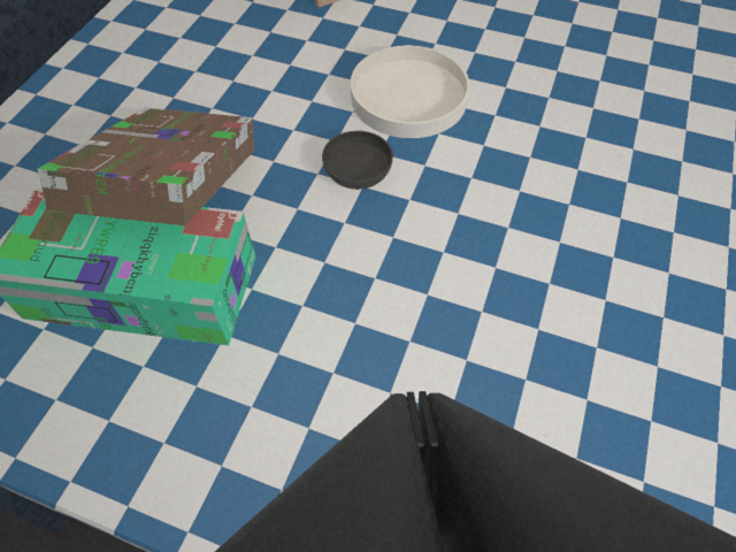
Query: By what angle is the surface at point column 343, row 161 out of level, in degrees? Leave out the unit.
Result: 0
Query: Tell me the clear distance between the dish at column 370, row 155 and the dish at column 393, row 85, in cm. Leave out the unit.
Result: 1.5
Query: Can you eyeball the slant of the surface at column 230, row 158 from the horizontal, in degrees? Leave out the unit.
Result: 90
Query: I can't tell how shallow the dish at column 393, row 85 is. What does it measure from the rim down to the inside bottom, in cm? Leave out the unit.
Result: 1.3
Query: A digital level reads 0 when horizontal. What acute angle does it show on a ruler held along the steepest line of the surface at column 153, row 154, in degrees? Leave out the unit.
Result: 26
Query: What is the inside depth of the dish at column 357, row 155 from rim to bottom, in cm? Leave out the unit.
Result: 1.0
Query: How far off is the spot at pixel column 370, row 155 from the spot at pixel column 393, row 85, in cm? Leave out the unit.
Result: 8.6
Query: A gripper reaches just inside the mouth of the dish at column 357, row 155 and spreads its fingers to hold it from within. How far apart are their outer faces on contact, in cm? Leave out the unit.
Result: 5.1
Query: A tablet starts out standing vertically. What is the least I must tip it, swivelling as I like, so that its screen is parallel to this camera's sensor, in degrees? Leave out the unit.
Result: 56
